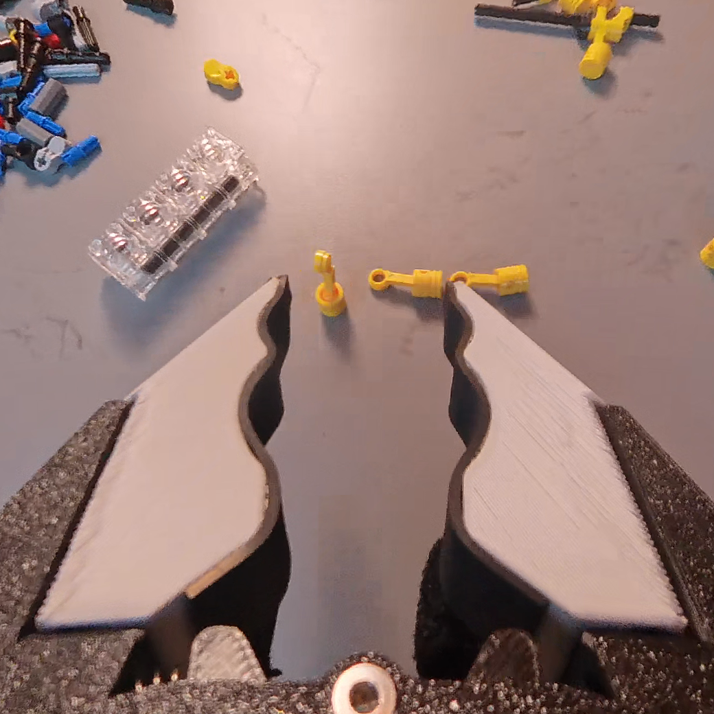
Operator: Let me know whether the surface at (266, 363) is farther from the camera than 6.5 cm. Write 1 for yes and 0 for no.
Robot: 1
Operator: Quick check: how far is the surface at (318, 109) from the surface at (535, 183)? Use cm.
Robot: 9.2 cm.
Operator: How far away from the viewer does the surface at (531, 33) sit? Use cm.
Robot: 22.8 cm.
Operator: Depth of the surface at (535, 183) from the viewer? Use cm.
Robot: 20.6 cm.
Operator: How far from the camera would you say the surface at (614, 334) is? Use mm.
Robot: 186 mm.
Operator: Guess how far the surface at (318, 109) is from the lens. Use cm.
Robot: 22.5 cm.
